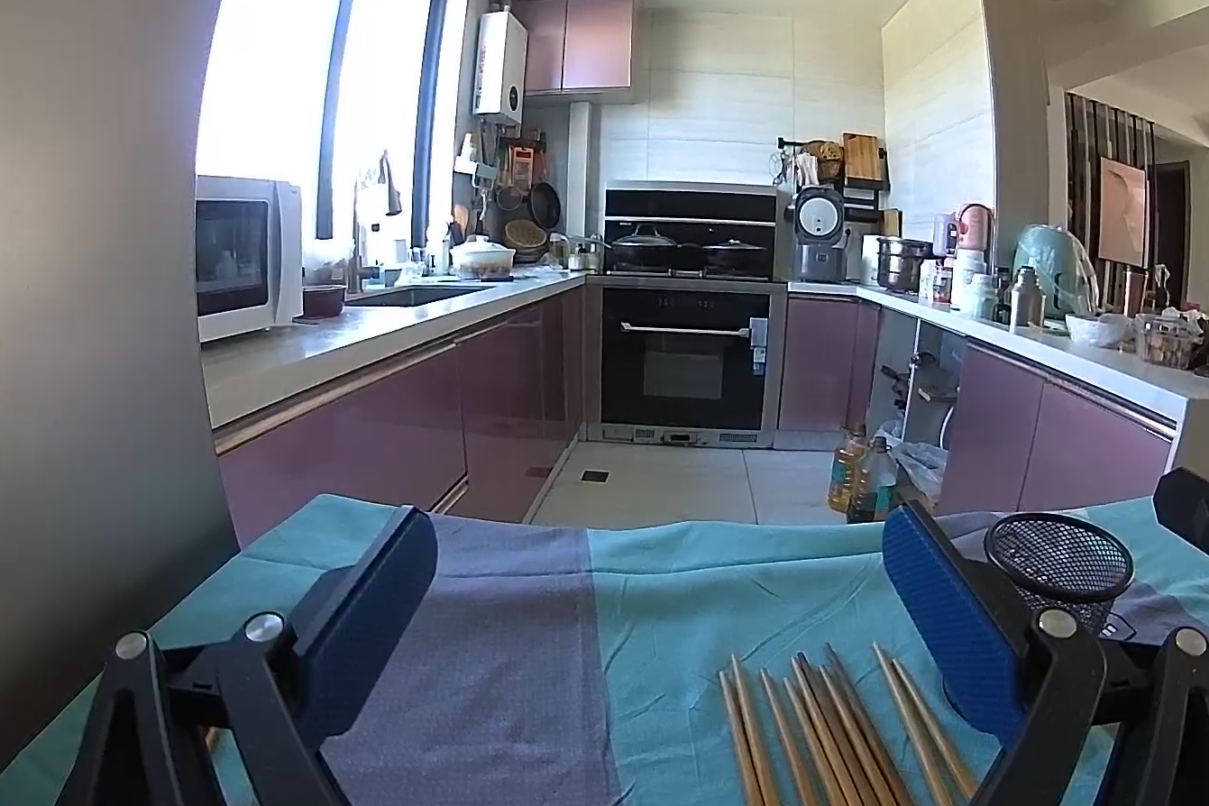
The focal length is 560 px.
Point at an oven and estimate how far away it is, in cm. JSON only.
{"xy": [689, 352], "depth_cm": 249.0}
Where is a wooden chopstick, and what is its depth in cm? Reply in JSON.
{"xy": [894, 780], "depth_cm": 17.3}
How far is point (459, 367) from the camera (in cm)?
111.0
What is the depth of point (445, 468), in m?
1.049
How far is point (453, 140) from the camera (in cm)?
217.9
